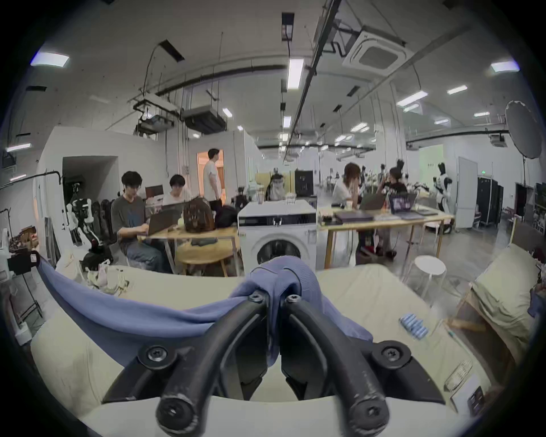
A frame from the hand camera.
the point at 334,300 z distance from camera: 0.63 meters
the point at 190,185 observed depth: 5.66 meters
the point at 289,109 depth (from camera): 6.37 meters
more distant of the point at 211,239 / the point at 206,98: The point at 206,98
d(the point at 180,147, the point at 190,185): 1.53 meters
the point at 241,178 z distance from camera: 5.90 meters
